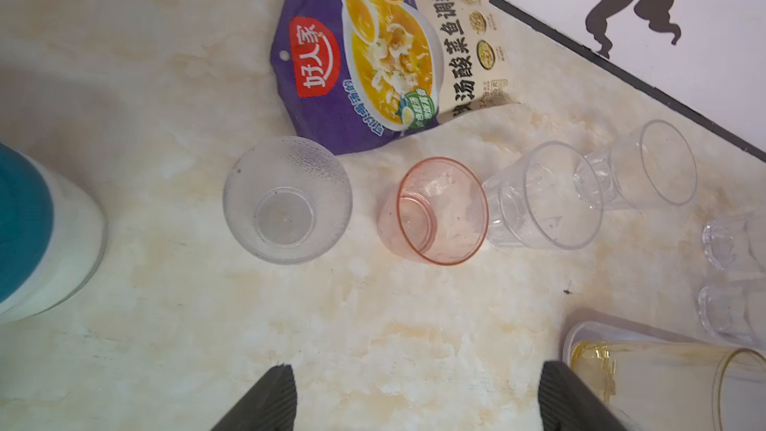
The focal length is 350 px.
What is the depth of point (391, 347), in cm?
29.0
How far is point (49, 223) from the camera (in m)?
0.17
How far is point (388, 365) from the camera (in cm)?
28.6
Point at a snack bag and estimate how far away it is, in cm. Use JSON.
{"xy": [386, 55], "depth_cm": 33.5}
